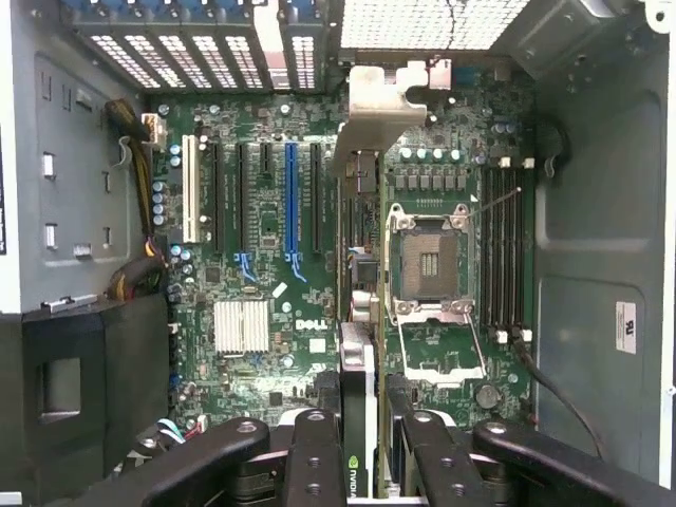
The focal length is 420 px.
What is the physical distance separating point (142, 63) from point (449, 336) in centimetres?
31.4

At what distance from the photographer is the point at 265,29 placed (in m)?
0.243

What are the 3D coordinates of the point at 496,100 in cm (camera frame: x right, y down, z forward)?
(13.6, -13.4, 35.1)

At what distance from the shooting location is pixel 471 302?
0.351 meters

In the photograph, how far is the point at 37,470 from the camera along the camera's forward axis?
0.679 ft

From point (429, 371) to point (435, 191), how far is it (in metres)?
0.147

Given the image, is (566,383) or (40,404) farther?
(566,383)

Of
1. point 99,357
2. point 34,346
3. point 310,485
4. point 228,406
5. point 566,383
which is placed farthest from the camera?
point 228,406

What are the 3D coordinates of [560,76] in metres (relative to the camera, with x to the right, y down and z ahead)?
(0.158, -0.129, 0.291)

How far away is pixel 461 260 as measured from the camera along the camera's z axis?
35.3 cm

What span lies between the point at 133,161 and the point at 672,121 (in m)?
0.345

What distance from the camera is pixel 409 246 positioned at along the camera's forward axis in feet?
1.145

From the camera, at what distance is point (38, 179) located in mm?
217

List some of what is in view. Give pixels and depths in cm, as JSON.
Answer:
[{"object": "gpu", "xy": [357, 369], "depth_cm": 13.5}, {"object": "motherboard", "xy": [265, 318], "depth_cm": 34.0}]

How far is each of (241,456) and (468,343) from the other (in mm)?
297

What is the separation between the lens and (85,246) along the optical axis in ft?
0.850

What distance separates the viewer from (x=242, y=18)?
23.5 centimetres

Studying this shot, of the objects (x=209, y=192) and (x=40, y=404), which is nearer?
(x=40, y=404)
